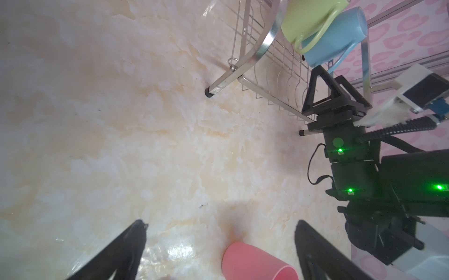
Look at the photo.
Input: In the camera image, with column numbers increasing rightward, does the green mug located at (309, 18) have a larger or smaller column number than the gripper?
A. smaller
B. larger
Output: B
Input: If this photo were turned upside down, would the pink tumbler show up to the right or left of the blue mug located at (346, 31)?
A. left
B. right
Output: B
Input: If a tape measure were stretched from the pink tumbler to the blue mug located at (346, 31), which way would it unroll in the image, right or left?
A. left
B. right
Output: B
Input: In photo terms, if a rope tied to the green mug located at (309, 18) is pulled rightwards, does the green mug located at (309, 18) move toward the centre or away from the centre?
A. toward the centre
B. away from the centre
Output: B
